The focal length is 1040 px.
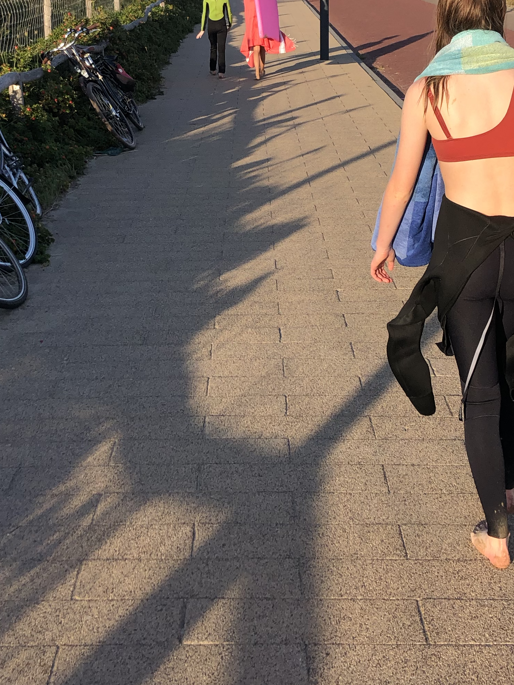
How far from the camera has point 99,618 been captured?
10.7 ft

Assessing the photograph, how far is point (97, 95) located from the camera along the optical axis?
33.8ft

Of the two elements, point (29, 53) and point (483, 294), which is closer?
point (483, 294)

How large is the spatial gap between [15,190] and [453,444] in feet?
13.3

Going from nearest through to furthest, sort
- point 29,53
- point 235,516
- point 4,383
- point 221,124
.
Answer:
point 235,516, point 4,383, point 29,53, point 221,124

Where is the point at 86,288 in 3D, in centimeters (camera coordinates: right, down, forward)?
(-103, -33, 628)

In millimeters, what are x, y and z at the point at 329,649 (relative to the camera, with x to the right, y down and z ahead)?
(204, 861, 3103)

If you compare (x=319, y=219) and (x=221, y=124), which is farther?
(x=221, y=124)

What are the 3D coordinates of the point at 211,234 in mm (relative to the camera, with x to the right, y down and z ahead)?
(-326, -769, 7381)

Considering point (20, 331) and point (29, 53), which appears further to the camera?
point (29, 53)

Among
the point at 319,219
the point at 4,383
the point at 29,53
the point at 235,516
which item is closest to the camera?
the point at 235,516

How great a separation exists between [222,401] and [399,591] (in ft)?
5.11

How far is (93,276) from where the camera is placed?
256 inches

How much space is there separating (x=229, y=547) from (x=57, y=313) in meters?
2.62

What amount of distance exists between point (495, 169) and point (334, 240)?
163 inches

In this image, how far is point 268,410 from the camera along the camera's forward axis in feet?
15.2

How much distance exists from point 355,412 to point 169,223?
3429mm

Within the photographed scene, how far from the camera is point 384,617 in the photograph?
3250 mm

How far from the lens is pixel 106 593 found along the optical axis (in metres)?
3.39

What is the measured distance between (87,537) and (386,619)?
108cm

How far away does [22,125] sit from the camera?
343 inches

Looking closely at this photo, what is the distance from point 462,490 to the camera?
397 cm

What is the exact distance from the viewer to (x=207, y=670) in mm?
3026
